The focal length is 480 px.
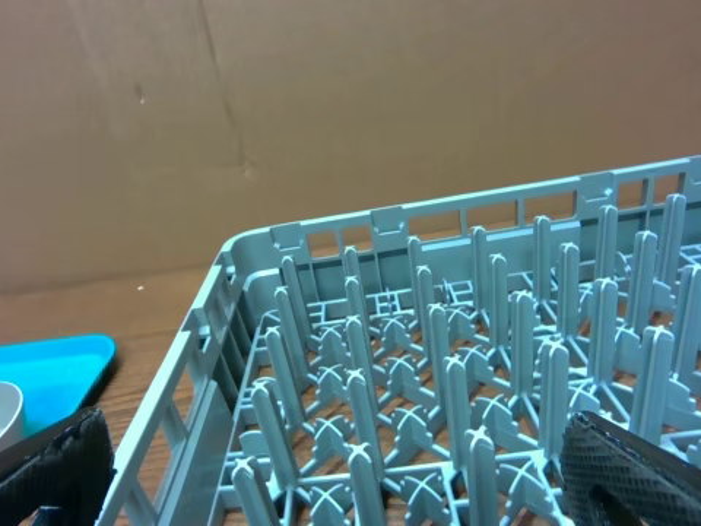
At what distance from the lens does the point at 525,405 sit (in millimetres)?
330

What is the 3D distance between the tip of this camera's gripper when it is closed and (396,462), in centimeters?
22.6

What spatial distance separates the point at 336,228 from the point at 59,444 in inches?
14.72

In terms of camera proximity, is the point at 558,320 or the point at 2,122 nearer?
the point at 558,320

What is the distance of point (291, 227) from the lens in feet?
1.463

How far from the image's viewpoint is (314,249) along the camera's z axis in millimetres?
480

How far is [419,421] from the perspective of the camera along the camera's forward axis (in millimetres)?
311

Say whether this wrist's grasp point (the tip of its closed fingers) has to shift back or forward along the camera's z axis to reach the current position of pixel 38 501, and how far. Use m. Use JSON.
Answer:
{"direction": "back", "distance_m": 0.022}

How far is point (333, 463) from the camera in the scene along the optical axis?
30.6 cm

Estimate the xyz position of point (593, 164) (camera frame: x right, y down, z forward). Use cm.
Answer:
(30.2, -12.3, 59.5)

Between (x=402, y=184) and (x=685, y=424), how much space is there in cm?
39.7

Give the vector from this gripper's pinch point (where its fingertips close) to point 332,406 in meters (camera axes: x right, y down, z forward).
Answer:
(-0.011, 0.076, 0.270)

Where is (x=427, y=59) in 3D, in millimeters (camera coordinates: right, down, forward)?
(87, -232, 539)

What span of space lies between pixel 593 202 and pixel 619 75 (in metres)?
0.220

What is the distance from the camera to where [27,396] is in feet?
1.447

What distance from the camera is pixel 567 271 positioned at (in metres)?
0.354

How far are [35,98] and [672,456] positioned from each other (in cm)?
68.9

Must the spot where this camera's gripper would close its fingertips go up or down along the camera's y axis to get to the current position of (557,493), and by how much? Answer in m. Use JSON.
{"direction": "down", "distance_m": 0.090}

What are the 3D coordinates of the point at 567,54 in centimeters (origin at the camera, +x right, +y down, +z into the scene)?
(24.5, -23.5, 53.9)

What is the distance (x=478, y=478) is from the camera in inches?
8.55

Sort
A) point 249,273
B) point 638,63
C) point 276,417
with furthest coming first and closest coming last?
point 638,63 > point 249,273 > point 276,417

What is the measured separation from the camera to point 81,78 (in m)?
0.547

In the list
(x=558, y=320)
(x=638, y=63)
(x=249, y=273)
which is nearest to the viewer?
(x=558, y=320)

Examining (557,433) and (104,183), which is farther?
(104,183)

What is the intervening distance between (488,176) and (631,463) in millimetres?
559

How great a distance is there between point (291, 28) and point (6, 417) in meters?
0.462
